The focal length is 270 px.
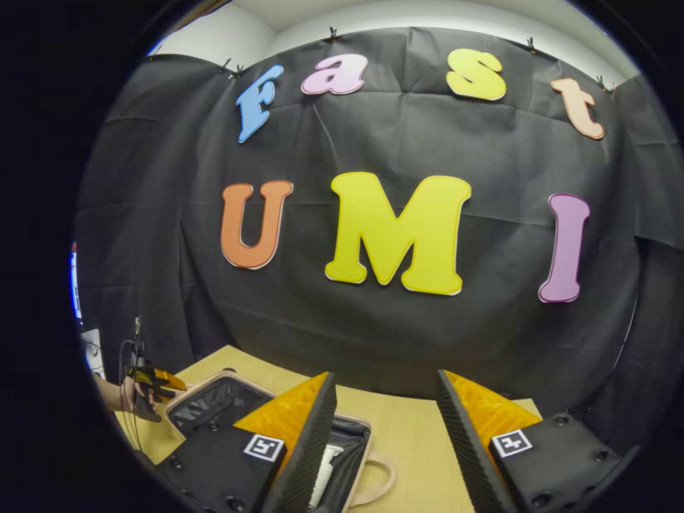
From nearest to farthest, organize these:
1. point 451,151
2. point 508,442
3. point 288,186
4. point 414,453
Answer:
point 508,442, point 414,453, point 451,151, point 288,186

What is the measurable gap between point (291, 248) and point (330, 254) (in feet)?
0.434

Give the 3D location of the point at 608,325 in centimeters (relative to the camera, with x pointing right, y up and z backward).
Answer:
(78.0, -20.4, -48.2)

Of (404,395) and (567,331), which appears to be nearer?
(567,331)

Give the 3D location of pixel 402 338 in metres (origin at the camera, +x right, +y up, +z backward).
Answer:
(0.156, -0.240, -0.670)

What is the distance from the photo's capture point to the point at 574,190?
0.499 metres

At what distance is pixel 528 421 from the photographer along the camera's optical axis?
0.063 metres

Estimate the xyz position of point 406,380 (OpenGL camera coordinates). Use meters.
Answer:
(0.179, -0.399, -0.687)

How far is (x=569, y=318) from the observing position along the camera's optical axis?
524 mm

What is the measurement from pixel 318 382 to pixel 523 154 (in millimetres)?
742

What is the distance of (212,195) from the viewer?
3.166ft

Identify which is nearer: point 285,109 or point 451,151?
point 451,151

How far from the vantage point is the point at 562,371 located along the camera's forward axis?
0.531 m

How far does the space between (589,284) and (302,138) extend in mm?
977

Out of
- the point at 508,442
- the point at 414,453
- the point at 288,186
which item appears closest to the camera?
the point at 508,442

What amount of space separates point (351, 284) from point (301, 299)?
0.171 metres

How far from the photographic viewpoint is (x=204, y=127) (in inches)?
38.36

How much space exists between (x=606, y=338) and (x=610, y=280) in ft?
0.687

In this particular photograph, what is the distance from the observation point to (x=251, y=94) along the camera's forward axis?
89.0 cm

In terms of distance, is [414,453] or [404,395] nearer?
[414,453]

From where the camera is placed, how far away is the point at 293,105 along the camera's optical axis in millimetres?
796

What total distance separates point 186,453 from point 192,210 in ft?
3.793

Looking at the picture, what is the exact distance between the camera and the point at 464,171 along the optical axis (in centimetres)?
60.2
